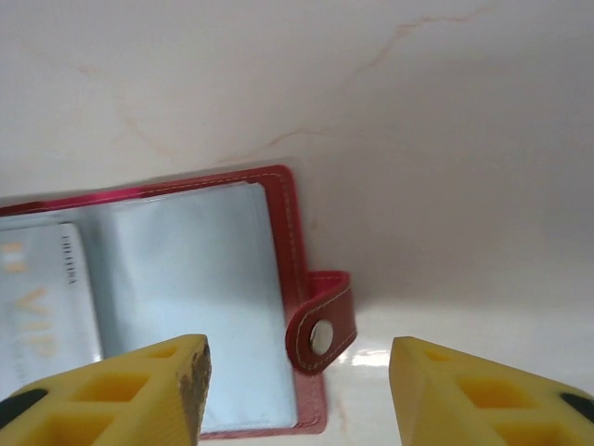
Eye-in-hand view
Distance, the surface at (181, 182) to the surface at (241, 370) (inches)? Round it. about 3in
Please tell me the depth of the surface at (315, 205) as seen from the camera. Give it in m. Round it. about 0.14m
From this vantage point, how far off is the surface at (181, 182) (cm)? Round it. about 14cm
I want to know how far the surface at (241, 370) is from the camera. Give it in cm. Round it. about 15cm
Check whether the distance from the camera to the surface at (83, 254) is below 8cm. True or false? false
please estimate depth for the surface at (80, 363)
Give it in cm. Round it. about 15cm
